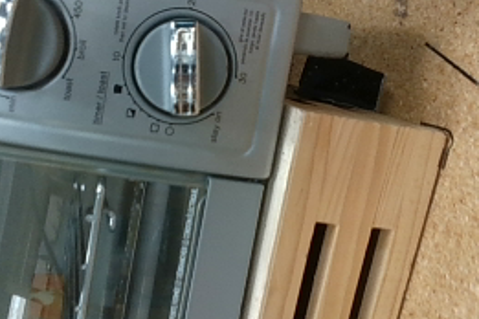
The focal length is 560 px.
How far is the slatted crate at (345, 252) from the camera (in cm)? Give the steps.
Actual size: about 6.9 cm
Opposite edges: (262, 229), (414, 263)
Size in pixels = sqrt((414 - 262)^2 + (263 - 229)^2) = 156 px
Depth = focal length * actual size / size in pixels = 560 * 6.9 / 156 = 24.8 cm
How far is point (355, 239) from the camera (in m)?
0.232
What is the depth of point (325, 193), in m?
0.225
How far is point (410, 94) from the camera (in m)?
0.262
